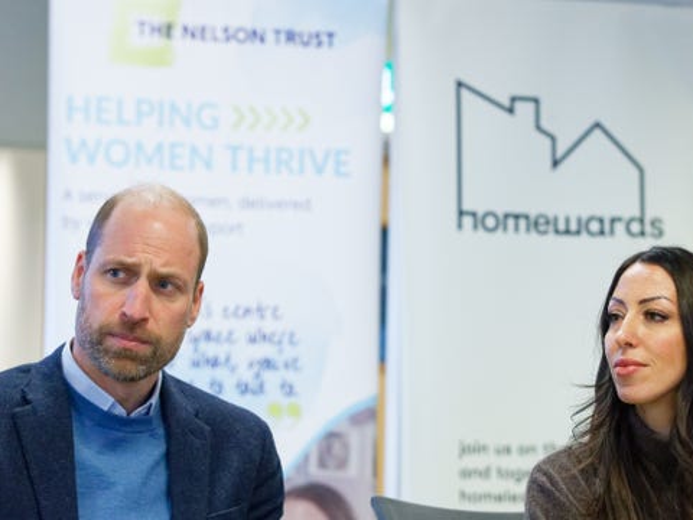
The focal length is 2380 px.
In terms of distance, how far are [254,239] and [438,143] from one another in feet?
2.55

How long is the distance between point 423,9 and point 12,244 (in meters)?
2.32

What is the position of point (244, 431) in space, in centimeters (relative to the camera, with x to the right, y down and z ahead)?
(-19, 33, 455)

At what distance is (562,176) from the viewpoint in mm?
8050

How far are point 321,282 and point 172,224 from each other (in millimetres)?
3397

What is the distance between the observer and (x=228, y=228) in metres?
7.47

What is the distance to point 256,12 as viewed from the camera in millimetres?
7604

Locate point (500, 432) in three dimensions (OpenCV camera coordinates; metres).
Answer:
(0.51, 0.57, 7.89)

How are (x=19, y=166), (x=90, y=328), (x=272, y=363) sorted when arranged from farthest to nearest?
(x=19, y=166) > (x=272, y=363) > (x=90, y=328)

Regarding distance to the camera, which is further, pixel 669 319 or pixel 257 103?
pixel 257 103

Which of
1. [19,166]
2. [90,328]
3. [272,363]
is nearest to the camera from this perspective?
[90,328]

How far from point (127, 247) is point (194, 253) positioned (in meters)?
0.22

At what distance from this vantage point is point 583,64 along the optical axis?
8142 millimetres

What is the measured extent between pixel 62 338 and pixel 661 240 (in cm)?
219

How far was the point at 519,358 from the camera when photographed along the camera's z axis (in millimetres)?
7944

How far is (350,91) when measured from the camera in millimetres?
7708

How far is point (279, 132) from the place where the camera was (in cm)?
756

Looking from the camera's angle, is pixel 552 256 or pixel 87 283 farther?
pixel 552 256

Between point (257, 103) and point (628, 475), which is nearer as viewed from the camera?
point (628, 475)

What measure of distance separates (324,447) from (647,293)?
9.86ft

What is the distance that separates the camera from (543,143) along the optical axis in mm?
8051

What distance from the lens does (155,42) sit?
743 cm

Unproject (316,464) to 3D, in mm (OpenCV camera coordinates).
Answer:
(-95, 656, 7628)
